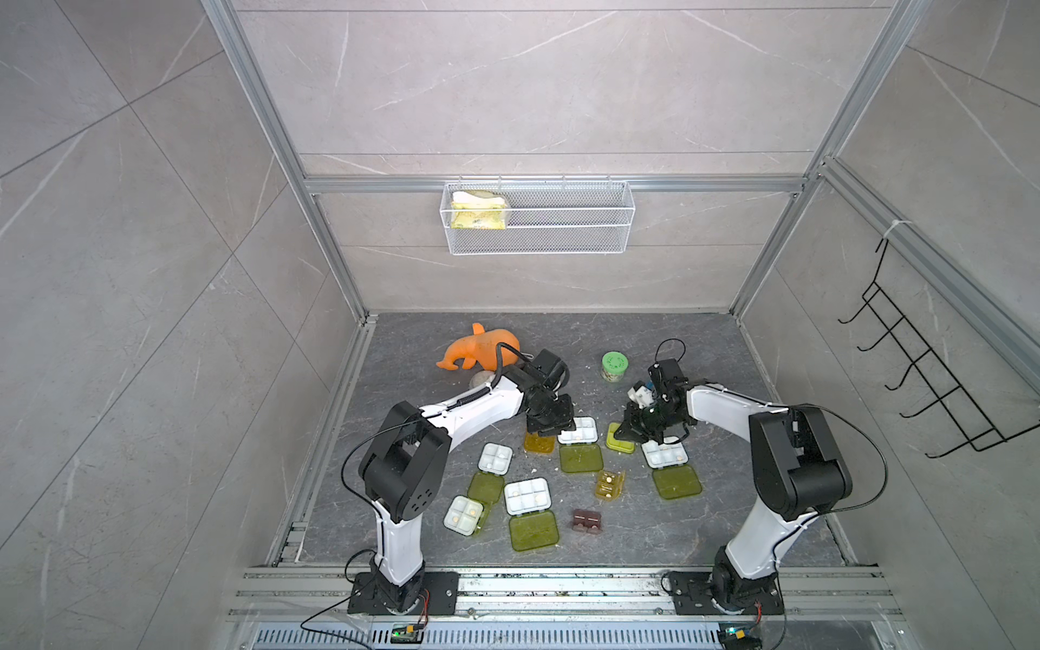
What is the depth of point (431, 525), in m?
0.839
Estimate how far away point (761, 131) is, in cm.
87.0
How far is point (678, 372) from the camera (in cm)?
81.0
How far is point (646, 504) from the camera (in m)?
0.864
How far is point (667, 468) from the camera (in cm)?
91.1
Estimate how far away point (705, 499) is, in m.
0.867
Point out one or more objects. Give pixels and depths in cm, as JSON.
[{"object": "small yellow clear pillbox", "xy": [610, 482], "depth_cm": 88.7}, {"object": "metal base rail", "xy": [620, 609], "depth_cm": 74.5}, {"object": "front left small pillbox", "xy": [462, 513], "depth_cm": 83.3}, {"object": "left green four-cell pillbox", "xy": [493, 462], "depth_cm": 91.1}, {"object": "front green six-cell pillbox", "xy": [534, 525], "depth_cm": 83.5}, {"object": "green lidded jar", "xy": [613, 365], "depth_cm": 104.3}]
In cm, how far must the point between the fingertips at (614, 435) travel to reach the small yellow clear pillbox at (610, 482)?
11.0
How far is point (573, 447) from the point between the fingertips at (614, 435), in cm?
10.2
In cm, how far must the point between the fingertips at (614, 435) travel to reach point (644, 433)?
10.4
